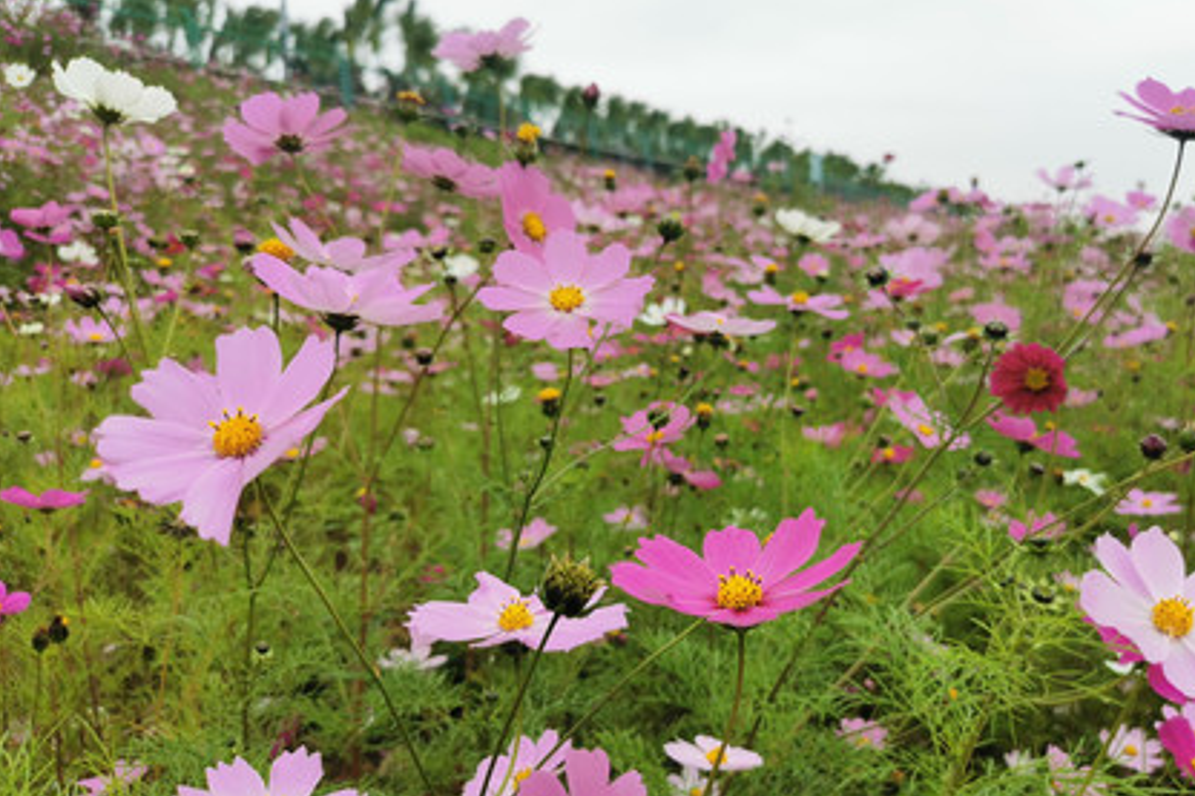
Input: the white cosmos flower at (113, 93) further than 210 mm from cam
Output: yep
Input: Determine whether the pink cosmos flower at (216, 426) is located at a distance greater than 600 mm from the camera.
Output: nope
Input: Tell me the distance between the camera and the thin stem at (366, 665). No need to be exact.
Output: It's about 298 mm away.
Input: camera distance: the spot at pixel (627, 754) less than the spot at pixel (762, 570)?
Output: nope
